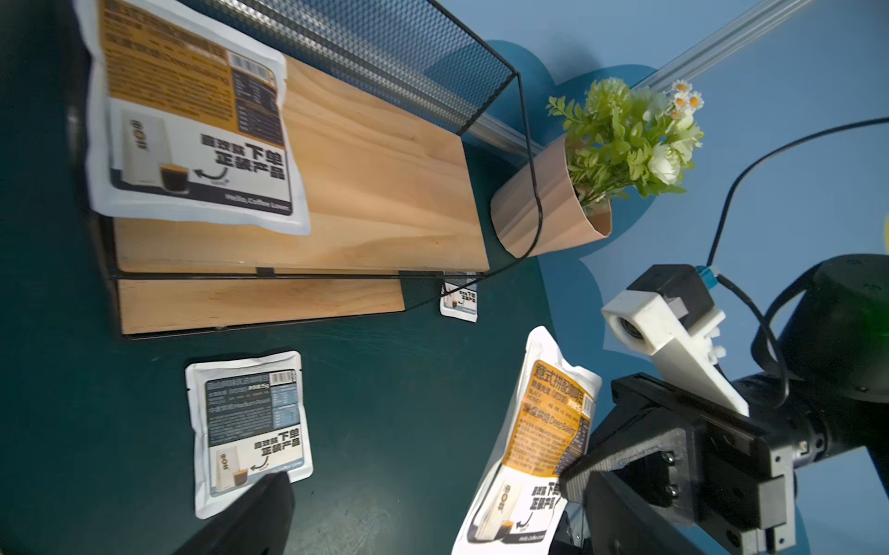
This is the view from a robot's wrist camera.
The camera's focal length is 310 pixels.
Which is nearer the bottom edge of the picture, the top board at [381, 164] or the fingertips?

the fingertips

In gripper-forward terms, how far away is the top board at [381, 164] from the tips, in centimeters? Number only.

20.8

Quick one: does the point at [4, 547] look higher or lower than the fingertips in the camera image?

lower

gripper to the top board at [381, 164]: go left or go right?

left

